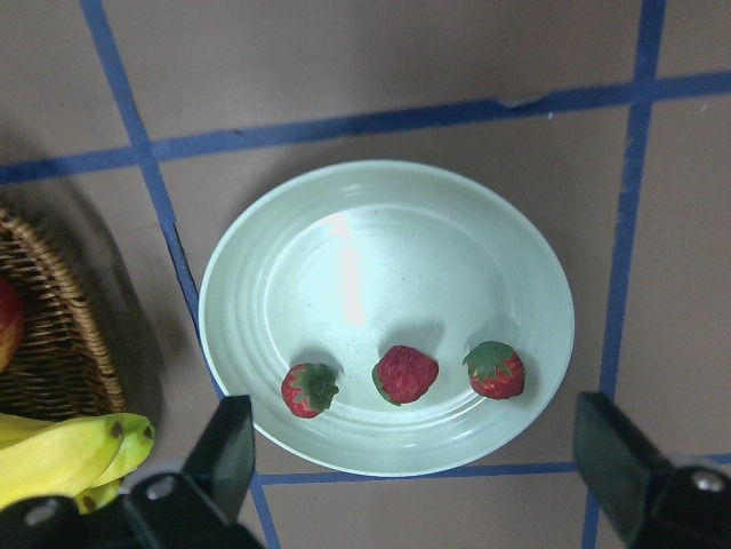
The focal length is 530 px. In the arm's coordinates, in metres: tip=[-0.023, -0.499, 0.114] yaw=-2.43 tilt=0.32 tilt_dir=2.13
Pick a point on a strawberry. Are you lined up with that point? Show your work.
Strawberry: at (308, 386)
Where the gripper would land: (414, 224)
Offset right in the image ≈ -0.057 m
Offset up in the image ≈ -0.089 m
Image right, in the arm's axes = (cos(yaw), sin(yaw)) = (cos(-2.43), sin(-2.43)) = (-0.757, -0.653)
Image up, in the arm's axes = (-sin(yaw), cos(yaw)) = (0.653, -0.757)
Move = offset right * image right + offset up * image up = -0.057 * (-0.757, -0.653) + (-0.089) * (0.653, -0.757) = (-0.015, 0.105) m
New position = tip + move = (-0.023, -0.499) + (-0.015, 0.105) = (-0.038, -0.394) m
Length of the move = sqrt((-0.015)^2 + 0.105^2) = 0.106 m
Lined up (within 0.02 m)? 0.106 >= 0.02, so no
